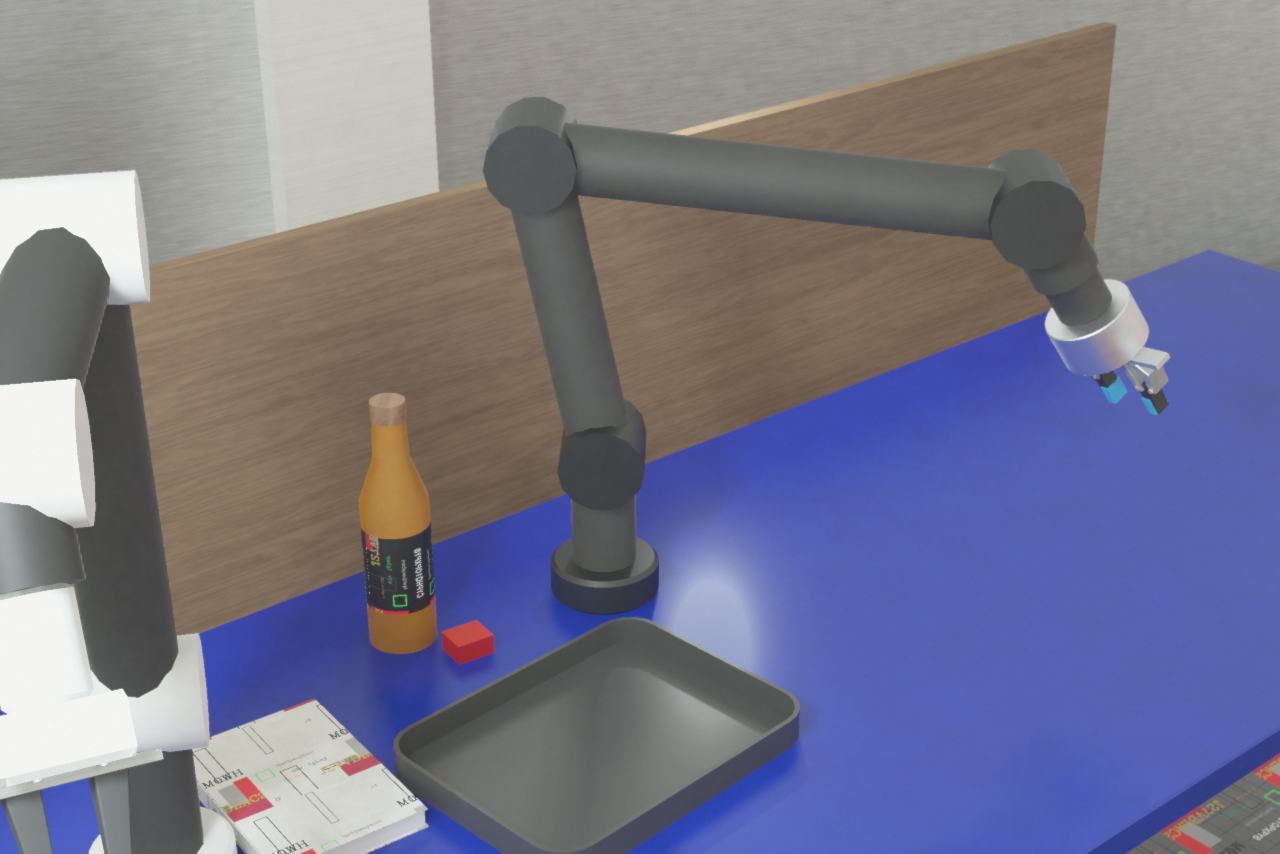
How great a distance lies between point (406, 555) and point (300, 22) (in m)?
1.891

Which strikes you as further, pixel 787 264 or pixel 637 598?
pixel 787 264

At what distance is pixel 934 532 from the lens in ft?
6.134

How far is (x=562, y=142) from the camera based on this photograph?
154.8cm

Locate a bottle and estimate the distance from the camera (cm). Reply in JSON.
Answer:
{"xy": [396, 537], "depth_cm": 162.8}

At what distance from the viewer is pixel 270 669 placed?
165.8 cm

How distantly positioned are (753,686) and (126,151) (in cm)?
235.8

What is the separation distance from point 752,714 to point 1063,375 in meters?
0.786

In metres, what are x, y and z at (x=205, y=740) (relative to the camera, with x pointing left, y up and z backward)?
(0.299, -0.215, -1.318)

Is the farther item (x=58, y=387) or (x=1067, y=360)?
(x=1067, y=360)

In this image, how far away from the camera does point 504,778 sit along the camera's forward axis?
4.954 feet

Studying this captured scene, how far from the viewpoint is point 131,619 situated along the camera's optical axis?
126.2 centimetres

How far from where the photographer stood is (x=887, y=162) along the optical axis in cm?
156.0

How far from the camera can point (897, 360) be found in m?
2.531

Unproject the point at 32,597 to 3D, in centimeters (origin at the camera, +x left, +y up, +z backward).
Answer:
(31.0, -8.7, -98.0)

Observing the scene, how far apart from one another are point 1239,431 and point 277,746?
1107 mm

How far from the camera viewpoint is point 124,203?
1.117 metres

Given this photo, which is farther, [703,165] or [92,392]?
[703,165]

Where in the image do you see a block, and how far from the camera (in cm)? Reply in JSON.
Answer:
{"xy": [468, 642], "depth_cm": 166.2}
